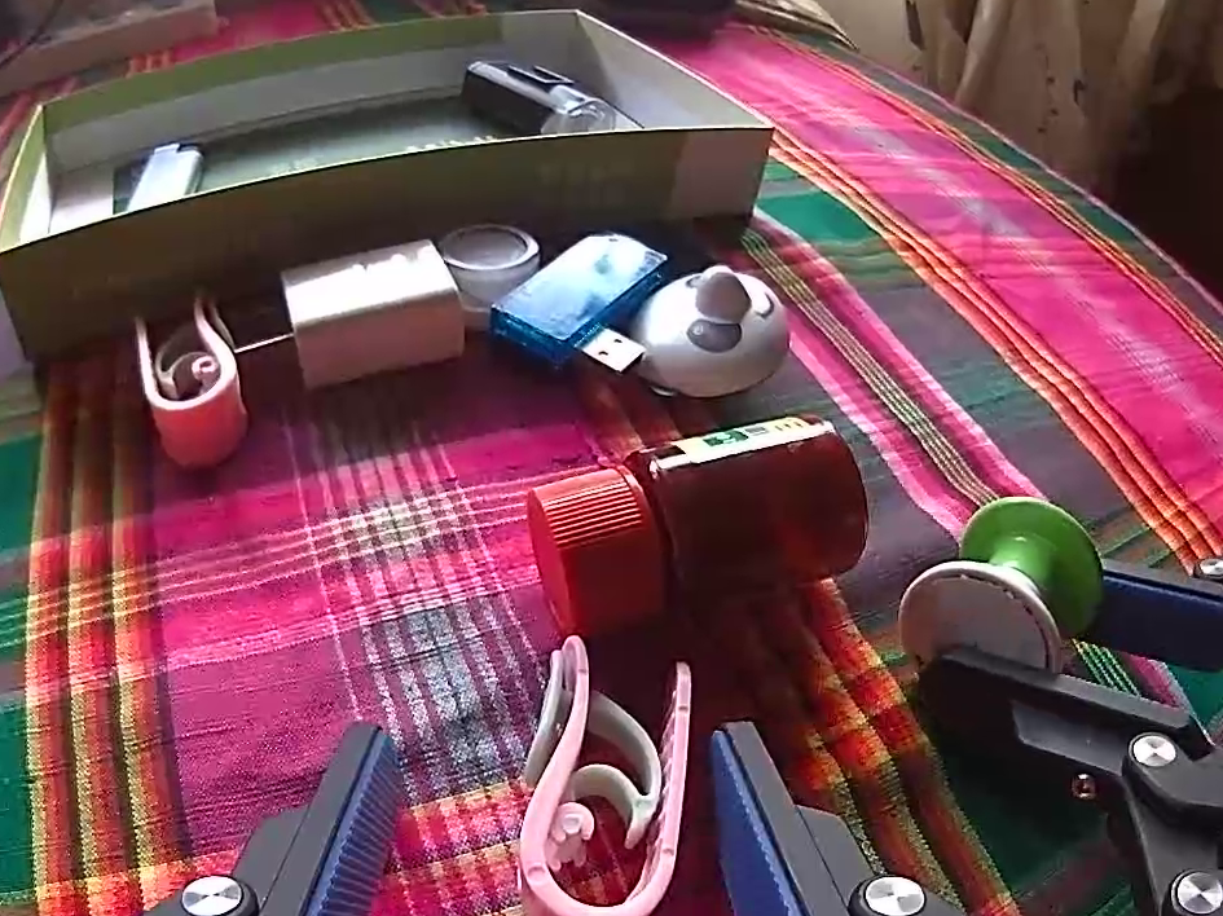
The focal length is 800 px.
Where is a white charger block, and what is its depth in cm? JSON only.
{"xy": [374, 307], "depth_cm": 17.2}
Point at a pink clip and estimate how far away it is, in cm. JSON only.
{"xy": [614, 824], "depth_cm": 11.9}
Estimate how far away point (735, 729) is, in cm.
11.1
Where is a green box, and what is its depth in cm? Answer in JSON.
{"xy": [355, 229], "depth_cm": 20.0}
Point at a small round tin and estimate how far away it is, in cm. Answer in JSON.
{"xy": [491, 255], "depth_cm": 19.3}
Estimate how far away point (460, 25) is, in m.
0.293
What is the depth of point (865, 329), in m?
0.218
